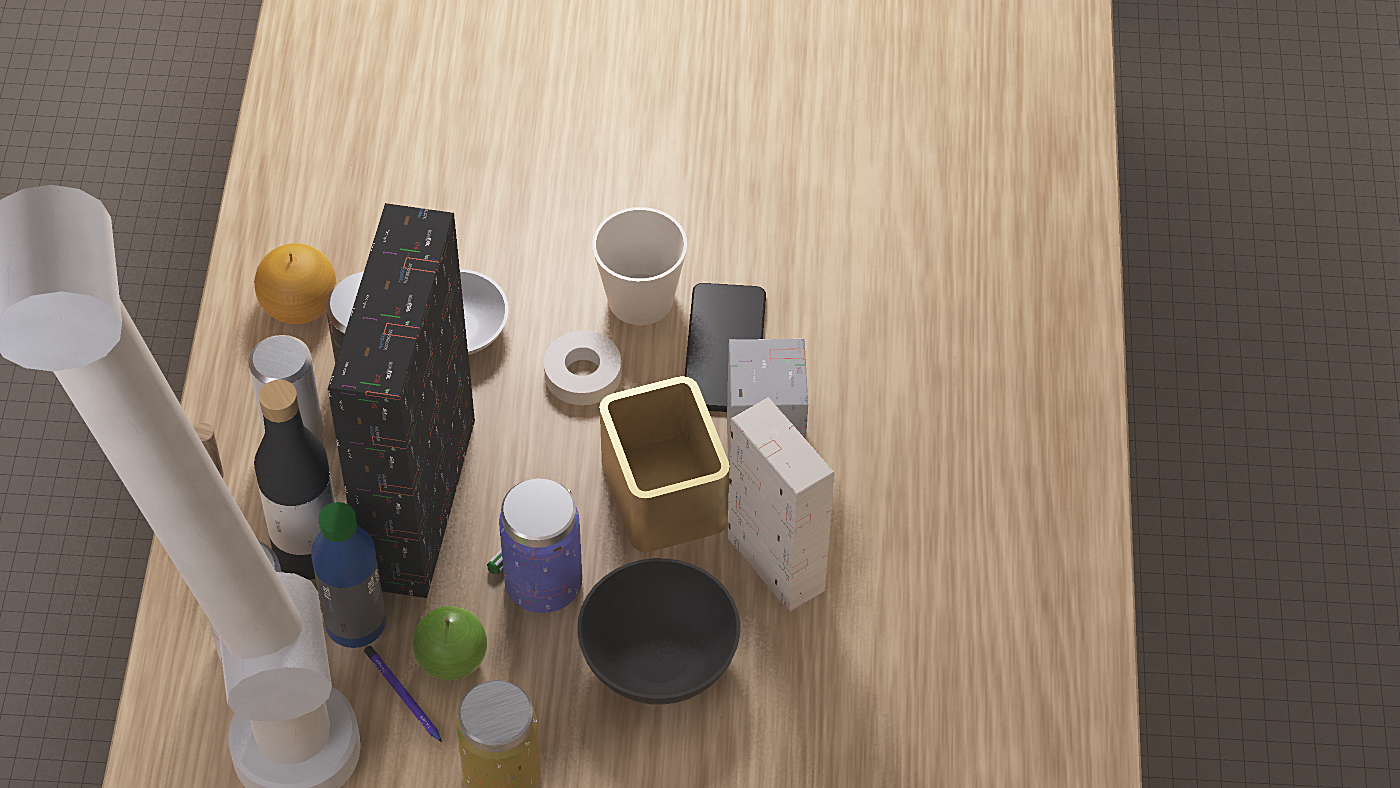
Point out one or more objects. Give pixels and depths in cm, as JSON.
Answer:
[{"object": "box", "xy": [779, 503], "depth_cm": 229.4}]

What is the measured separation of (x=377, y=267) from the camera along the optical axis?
2240mm

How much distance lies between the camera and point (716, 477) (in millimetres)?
2378

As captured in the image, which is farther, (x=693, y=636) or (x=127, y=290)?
(x=127, y=290)

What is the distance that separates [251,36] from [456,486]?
135.5 centimetres

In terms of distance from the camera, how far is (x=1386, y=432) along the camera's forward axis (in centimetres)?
329.9

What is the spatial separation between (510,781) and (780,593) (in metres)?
0.297

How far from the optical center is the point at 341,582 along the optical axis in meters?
2.291

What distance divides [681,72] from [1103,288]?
1.554 ft

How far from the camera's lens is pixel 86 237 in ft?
5.769

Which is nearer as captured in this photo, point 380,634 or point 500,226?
point 380,634

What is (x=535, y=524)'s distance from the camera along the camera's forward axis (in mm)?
2309

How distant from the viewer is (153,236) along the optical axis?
345.7cm

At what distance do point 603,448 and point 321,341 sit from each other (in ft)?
0.981

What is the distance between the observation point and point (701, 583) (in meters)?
2.371

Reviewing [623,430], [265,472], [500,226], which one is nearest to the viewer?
[265,472]

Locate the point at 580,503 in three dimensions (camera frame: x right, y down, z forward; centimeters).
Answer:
(-10.5, 9.6, 246.3)

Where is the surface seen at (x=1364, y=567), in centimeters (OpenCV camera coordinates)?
(75.4, 19.7, 319.0)
